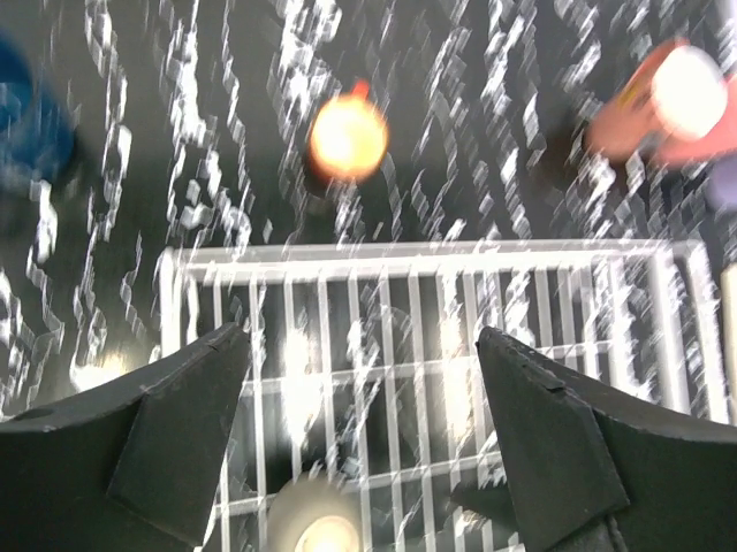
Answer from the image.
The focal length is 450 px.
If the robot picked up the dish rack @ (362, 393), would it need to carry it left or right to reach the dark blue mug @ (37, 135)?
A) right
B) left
B
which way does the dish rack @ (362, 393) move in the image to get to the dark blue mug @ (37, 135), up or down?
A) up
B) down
A
